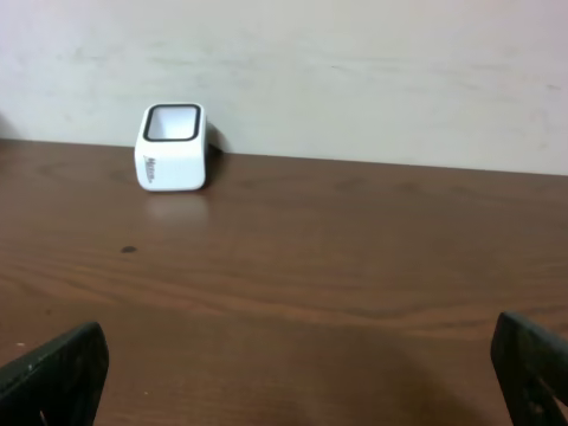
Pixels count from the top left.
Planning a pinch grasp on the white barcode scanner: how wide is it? 87 millimetres
